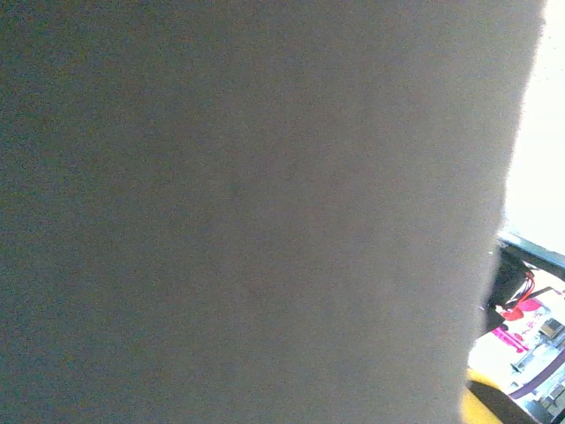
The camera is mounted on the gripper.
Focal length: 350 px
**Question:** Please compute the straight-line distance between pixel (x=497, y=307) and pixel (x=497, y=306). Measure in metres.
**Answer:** 0.002 metres.

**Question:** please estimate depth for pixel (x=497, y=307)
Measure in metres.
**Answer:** 0.423 metres.

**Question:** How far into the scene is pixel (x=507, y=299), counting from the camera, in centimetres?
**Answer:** 41.5 centimetres.

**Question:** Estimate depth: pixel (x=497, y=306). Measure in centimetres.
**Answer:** 42.4 centimetres.

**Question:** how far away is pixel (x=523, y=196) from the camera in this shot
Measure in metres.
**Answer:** 0.245 metres.

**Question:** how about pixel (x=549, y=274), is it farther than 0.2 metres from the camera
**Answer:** Yes.

